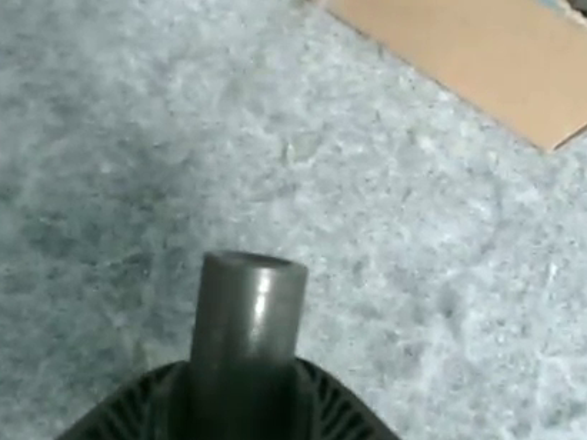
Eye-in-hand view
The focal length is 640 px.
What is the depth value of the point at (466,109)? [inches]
Looks like 8.6 inches.
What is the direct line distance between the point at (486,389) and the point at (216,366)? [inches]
Approximately 4.1 inches.
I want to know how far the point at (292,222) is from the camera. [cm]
The point at (292,222) sits about 18.7 centimeters away.
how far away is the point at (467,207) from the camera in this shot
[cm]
20.5 centimeters.
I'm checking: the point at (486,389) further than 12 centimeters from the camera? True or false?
true
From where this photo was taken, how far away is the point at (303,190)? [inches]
Roughly 7.6 inches from the viewpoint.
